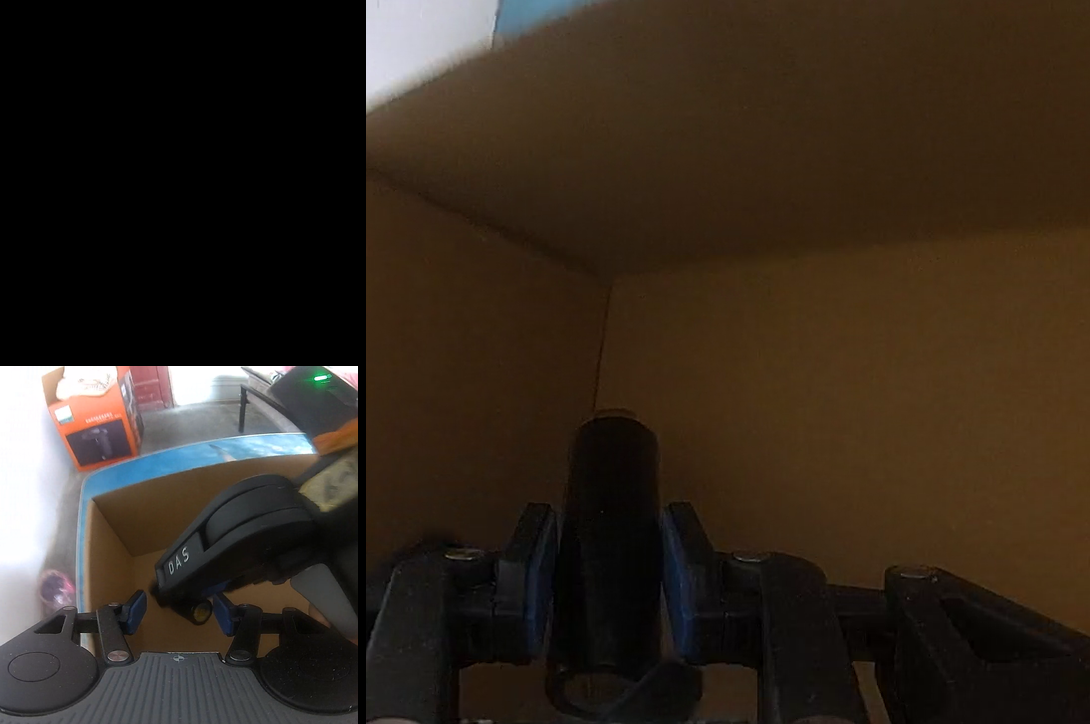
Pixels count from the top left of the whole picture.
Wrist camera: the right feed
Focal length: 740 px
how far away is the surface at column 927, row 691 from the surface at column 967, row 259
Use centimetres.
approximately 13.9cm

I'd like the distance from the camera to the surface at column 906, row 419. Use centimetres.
approximately 19.0cm

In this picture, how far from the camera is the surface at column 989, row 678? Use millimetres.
approximately 66mm

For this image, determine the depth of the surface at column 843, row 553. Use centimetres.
approximately 19.2cm

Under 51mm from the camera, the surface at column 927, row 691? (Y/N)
N

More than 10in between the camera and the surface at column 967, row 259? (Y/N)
N

